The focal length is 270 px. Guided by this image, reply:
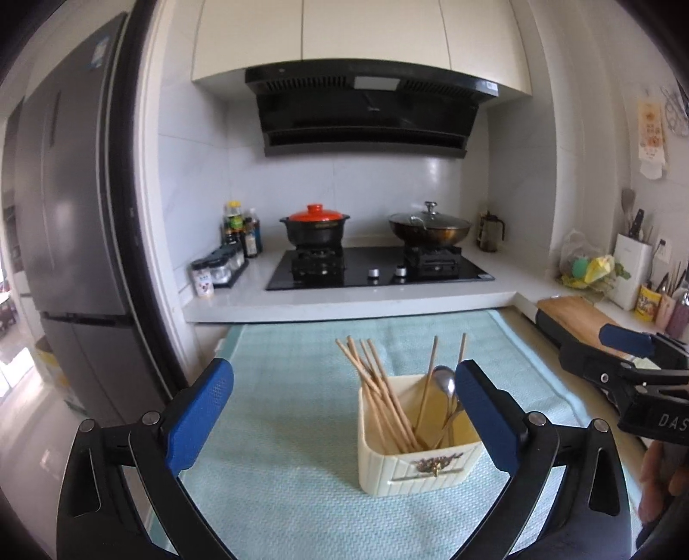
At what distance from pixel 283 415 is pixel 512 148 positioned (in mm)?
1238

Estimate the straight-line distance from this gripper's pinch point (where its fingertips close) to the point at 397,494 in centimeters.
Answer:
29.1

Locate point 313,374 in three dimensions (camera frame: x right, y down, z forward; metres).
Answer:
(-0.059, 0.179, 0.518)

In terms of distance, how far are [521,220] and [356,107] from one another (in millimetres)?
795

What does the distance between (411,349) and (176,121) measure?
2.937 ft

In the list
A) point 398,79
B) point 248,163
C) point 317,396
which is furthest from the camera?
point 248,163

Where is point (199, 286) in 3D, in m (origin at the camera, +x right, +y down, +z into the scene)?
(-0.419, 0.002, 0.703)

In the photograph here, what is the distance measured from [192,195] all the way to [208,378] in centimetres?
83.5

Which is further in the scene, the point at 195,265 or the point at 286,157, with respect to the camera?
the point at 286,157

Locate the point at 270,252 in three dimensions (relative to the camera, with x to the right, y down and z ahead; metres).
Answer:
(-0.318, -0.147, 1.136)

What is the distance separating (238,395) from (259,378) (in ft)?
0.20

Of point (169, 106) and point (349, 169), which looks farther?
point (349, 169)

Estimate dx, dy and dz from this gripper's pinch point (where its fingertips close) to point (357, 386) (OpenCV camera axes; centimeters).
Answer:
(2.8, 15.7, 35.6)

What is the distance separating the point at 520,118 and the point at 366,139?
2.202 feet

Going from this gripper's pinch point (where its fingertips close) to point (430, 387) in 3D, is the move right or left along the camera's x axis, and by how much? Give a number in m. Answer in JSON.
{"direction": "right", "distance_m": 0.121}

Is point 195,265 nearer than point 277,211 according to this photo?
Yes

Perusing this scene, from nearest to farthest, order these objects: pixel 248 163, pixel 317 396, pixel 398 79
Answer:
pixel 317 396 < pixel 398 79 < pixel 248 163

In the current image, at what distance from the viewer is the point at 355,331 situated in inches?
25.82

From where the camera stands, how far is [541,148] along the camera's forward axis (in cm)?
68.6

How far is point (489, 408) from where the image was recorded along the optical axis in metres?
0.08

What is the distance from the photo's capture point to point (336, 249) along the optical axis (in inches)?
35.25

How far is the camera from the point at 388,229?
1170 mm

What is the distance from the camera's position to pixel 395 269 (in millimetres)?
895

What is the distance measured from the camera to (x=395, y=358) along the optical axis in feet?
1.83

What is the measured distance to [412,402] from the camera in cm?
34.4

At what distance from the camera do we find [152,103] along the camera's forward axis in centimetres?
41.3

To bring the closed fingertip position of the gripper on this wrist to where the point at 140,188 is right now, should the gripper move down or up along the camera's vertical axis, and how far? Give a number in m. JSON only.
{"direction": "up", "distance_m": 0.269}
